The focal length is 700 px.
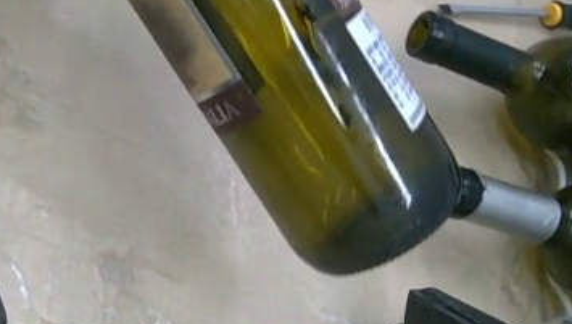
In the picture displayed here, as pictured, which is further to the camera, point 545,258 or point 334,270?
point 545,258

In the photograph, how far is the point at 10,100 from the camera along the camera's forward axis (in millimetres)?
346

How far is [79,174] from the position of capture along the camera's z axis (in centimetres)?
35.0

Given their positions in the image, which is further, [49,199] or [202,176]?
[202,176]

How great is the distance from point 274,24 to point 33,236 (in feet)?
0.564

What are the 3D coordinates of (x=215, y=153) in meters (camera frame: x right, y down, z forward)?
(-0.040, -0.005, 0.389)

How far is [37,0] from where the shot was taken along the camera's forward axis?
0.372m

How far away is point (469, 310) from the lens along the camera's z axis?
0.129m

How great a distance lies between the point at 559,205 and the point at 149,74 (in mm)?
242

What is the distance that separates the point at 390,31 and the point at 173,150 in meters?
0.185

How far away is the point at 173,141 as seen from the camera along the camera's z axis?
0.380 meters

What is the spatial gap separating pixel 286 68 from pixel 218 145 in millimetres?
160

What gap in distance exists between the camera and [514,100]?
44.8 centimetres

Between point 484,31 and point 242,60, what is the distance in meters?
0.328

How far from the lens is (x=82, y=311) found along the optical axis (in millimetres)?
329

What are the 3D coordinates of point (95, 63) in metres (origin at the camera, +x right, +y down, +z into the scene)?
(-0.105, -0.054, 0.375)

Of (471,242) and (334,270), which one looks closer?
(334,270)

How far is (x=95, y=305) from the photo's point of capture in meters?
0.333

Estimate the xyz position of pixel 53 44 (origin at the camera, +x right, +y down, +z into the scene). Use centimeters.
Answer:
(-12.6, -6.4, 36.7)

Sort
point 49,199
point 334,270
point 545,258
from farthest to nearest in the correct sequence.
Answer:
point 545,258 → point 49,199 → point 334,270

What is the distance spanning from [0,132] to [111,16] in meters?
0.095

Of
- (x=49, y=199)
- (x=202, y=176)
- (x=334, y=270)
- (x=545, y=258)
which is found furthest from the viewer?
(x=545, y=258)

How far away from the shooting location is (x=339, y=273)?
26.7 cm
